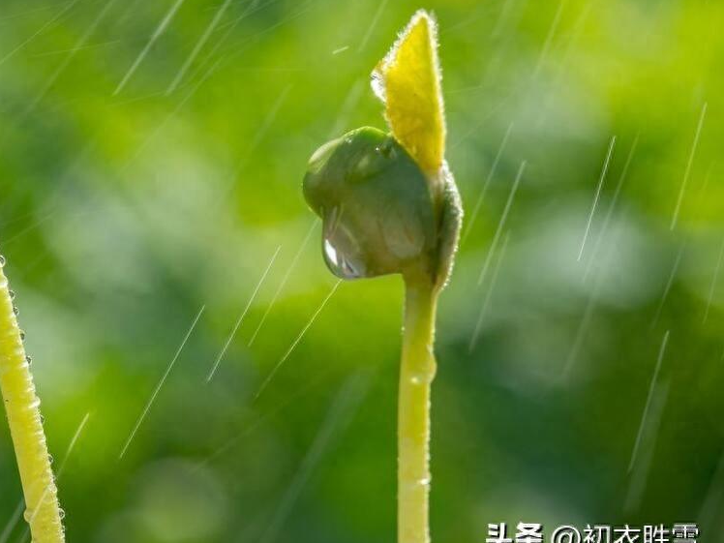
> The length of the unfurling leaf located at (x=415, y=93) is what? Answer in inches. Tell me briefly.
At full length, the unfurling leaf located at (x=415, y=93) measures close to 0.4 inches.
